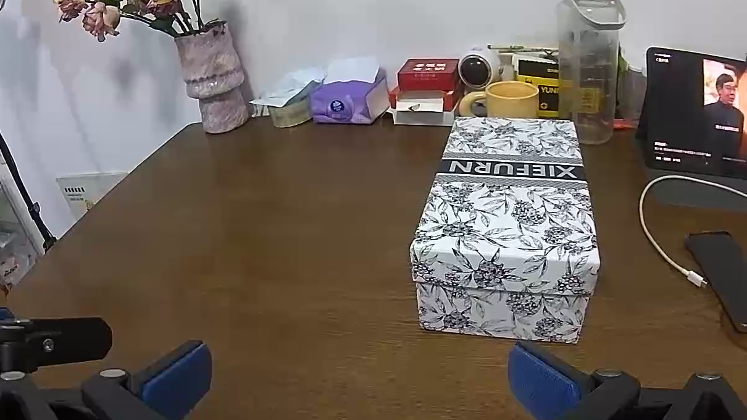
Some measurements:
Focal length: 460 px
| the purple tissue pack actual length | 0.146 m. |
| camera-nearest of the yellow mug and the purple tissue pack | The yellow mug. |
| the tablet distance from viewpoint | 0.519 m. |
